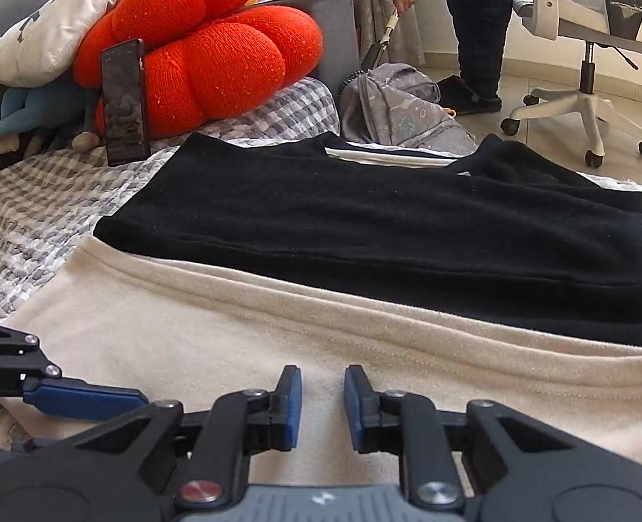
**Which sits in front relative to the camera, the spot at pixel [352, 239] or the spot at pixel [575, 375]?**
spot at pixel [575, 375]

**Is it more than 34 cm from the camera to the spot at pixel [43, 334]?**
No

**What depth would a depth sensor at the camera report for the spot at pixel [411, 460], in centimetres? Just the number.**
6.4

**How far off is the spot at pixel [306, 24] from whoever took this picture, in centimetres? Just the number.**
50.3

**How far does the camera sit from the spot at pixel [469, 313], in centimetres? Just the number.**
17.3

**Judging from the image, how far is the spot at pixel [294, 514] from the spot at pixel [411, 460], in centimetres? Just the number.**
2.5

**Need depth of the spot at pixel [294, 514] from the camera. Use centimetres. Just the number.**
5.0

